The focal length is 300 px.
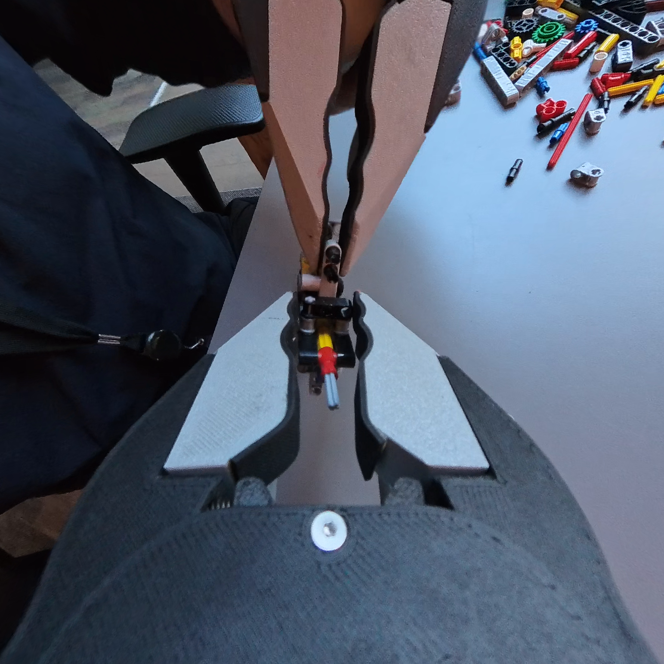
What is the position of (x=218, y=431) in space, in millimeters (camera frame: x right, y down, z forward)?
(-27, 23, 71)

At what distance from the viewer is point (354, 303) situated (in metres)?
0.129

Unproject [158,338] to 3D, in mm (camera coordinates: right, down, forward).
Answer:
(-147, 6, 252)

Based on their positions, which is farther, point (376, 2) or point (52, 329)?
point (52, 329)

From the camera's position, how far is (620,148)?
0.189 m

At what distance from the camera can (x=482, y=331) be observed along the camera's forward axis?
17.7 centimetres

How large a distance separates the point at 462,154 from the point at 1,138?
1.039ft

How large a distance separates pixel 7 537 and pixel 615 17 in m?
1.917

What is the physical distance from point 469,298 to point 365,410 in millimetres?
139

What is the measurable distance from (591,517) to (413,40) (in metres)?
0.207

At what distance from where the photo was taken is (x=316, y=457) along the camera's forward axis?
180 millimetres

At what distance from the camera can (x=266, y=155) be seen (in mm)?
1039

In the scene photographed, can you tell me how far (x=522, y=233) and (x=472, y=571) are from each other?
199 millimetres

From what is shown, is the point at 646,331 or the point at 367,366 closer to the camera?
the point at 367,366

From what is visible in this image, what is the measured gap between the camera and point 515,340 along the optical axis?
0.559ft

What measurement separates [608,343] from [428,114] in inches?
5.68

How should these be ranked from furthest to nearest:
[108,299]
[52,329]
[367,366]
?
[108,299], [52,329], [367,366]

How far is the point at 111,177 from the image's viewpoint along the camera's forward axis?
0.834ft

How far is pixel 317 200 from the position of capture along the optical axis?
116 millimetres

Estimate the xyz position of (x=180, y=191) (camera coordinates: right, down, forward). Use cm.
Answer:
(-74.3, -68.7, 143.8)

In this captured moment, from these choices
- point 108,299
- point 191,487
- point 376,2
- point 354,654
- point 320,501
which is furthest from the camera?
point 108,299

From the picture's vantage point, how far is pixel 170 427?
71 mm

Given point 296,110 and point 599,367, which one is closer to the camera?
point 296,110
